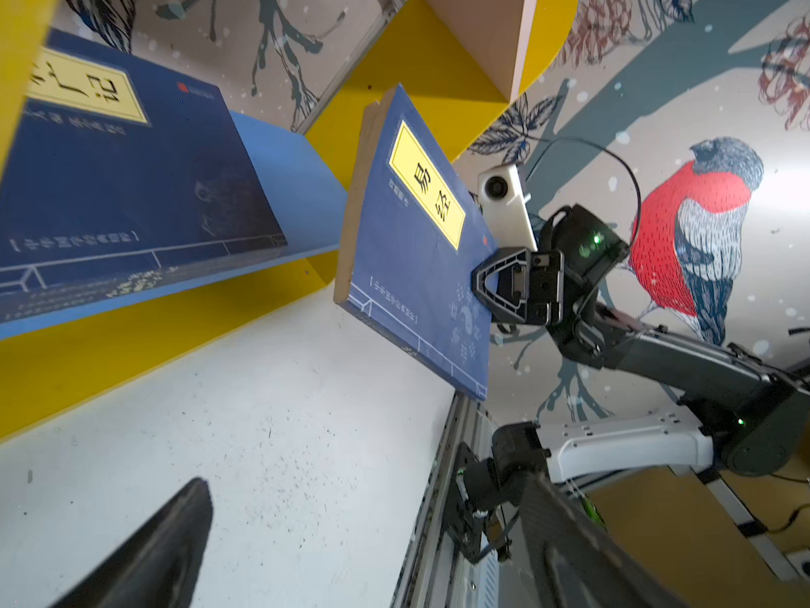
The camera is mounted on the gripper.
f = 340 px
If I rotate the picture 270 degrees clockwise, is the gripper below or above the navy book at pixel 129,203?
Above
If a marble started at the navy book at pixel 129,203 and rolled straight toward the right edge of the photo, would it cross the photo's centre line?
Yes
